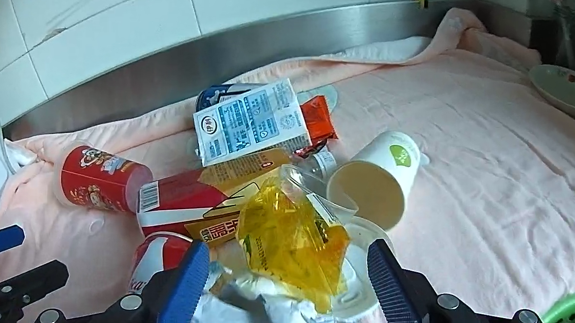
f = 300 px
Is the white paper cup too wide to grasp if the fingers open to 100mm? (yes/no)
No.
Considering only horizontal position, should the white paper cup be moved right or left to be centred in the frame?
Left.
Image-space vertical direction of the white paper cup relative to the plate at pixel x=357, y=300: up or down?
Up.
